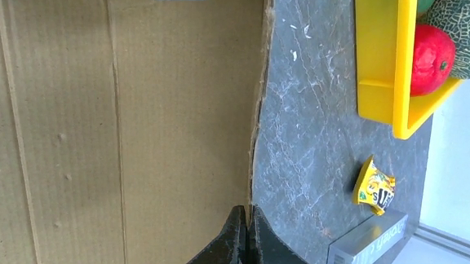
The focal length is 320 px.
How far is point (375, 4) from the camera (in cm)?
28.9
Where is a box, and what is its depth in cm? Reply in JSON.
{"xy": [356, 250], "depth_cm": 41.9}
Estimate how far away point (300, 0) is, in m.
0.26
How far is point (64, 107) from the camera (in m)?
0.18
